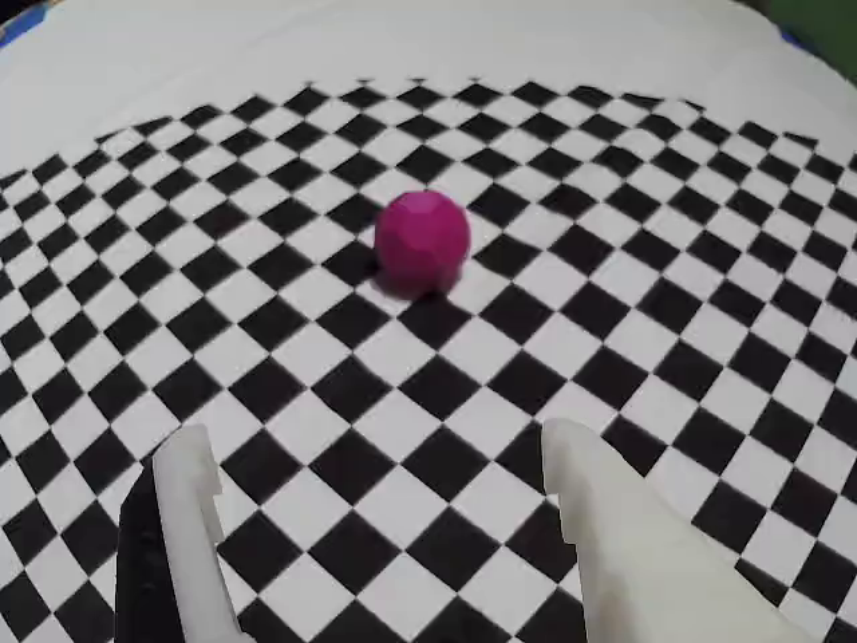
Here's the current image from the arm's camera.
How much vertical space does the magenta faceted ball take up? ~1.3 in
